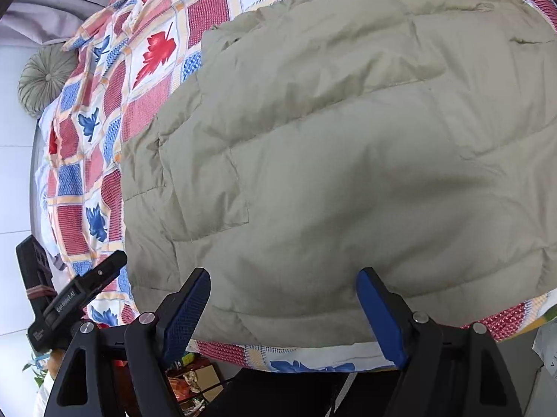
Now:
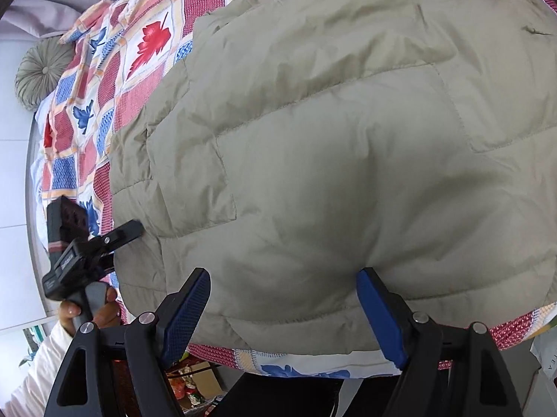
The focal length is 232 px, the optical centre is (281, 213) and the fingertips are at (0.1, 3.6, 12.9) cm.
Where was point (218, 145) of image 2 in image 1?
[232, 155]
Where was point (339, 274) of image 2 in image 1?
[340, 272]
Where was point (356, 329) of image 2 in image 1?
[358, 324]
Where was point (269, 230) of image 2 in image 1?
[277, 232]
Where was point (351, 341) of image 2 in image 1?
[353, 334]
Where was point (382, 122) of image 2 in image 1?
[379, 135]
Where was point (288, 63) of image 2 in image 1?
[295, 82]
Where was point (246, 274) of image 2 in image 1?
[256, 273]
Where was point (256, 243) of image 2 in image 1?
[266, 244]
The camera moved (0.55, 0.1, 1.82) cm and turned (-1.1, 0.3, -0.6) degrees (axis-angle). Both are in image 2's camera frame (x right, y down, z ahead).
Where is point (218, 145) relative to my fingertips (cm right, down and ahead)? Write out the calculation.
Same point in image 1: (232, 155)
Lens distortion: too large to triangulate
Depth ≈ 15.3 cm
Right of the camera ≈ -4.4 cm
Down from the camera ≈ -4.8 cm
Offset = (right, down, depth) − fingertips = (-4.4, -4.8, 15.3) − (0.1, 3.6, 12.9) = (-4.5, -8.4, 2.4) cm
Is that point where the fingertips would close? no
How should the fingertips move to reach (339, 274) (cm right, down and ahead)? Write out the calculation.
Same point in image 1: (340, 272)
Lens distortion: small
Without the rotation = (340, 272) rotated by (1.1, -0.3, 0.6) degrees = (338, 268)
Parallax in y = 268 − 274 = -6 px, too small to triangulate
Depth ≈ 12.4 cm
Right of the camera ≈ 3.2 cm
Down from the camera ≈ 3.4 cm
Offset = (right, down, depth) − fingertips = (3.2, 3.4, 12.4) − (0.1, 3.6, 12.9) = (3.1, -0.2, -0.5) cm
Is that point where the fingertips would close? maybe
